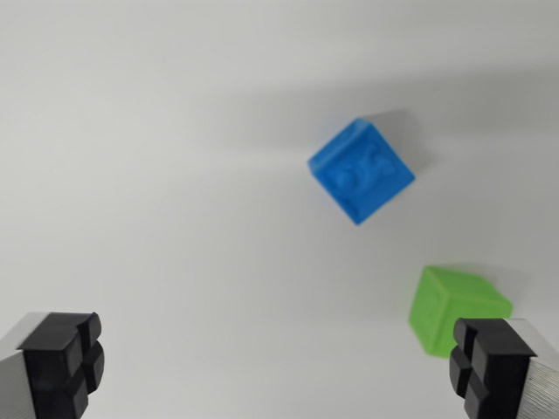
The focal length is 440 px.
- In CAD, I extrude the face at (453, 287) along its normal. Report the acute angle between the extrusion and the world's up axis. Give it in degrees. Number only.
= 88
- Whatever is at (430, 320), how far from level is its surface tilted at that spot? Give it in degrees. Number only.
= 87
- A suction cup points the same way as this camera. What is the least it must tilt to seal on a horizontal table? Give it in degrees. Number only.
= 14
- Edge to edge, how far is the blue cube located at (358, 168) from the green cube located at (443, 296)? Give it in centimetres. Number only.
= 8.4
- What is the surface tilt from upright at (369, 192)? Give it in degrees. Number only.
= 86
